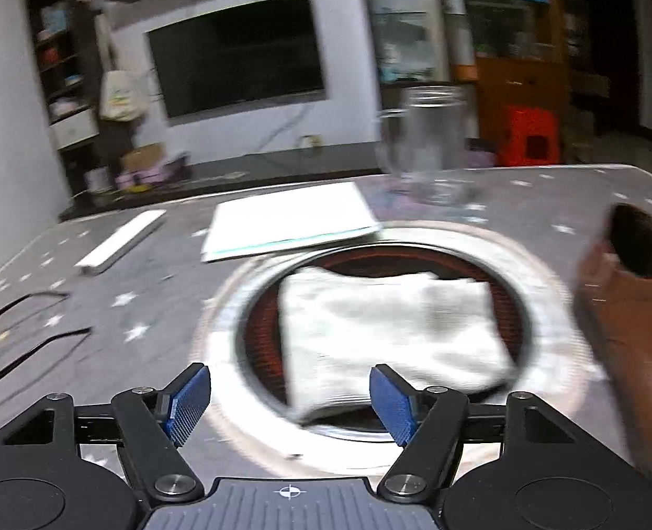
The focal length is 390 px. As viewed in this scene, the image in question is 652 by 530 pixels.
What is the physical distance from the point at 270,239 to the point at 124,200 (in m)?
1.991

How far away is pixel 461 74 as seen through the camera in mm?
1868

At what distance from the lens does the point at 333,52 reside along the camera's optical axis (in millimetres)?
1947

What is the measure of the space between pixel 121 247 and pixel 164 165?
77.81 inches

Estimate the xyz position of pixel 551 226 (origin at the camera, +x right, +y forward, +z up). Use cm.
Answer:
(24.1, 36.4, 4.3)

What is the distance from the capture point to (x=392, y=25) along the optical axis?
1.685 metres

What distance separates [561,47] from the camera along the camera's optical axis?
184.4cm

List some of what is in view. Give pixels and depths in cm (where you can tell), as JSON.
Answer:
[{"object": "round red-and-silver inset", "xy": [549, 301], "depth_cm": 26.3}, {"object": "clear glass jar", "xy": [431, 144]}, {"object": "folded white cloth", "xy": [386, 322], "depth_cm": 25.0}]

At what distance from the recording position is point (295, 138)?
221.8cm

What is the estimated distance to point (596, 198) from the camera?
16.44 inches

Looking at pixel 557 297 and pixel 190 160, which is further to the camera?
pixel 190 160

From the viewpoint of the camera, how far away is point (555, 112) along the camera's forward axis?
2.005 m

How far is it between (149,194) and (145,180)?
0.156m

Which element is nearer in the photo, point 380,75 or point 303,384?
point 303,384

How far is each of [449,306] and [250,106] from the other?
7.135ft

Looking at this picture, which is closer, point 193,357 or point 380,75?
point 193,357

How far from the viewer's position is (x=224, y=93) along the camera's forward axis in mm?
2076

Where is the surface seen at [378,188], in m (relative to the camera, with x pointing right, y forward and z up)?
(0.070, 0.506, 0.102)
